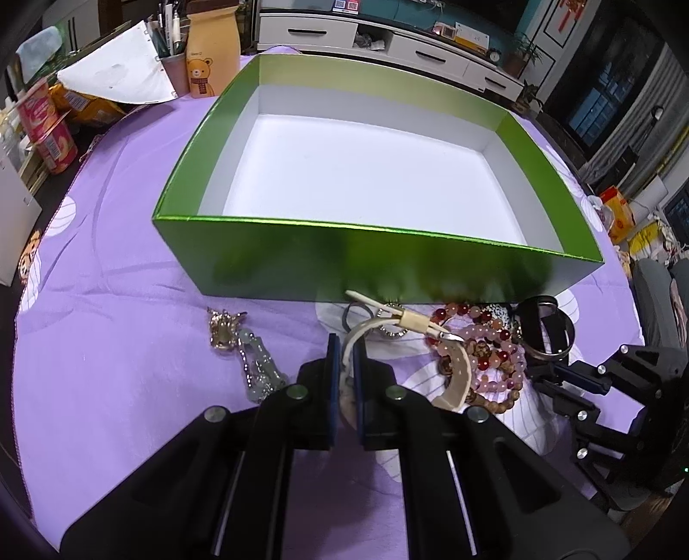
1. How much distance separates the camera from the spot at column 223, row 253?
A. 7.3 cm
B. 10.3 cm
B
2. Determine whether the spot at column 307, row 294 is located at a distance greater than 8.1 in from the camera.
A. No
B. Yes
A
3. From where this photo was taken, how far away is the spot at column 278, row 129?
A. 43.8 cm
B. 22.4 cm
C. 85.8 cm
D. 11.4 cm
B
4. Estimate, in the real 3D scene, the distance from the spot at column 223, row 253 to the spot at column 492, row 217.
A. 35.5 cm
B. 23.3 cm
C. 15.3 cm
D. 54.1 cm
B
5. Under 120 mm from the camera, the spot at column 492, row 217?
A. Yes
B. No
B
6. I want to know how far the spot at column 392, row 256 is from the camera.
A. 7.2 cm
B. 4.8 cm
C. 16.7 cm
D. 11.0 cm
D
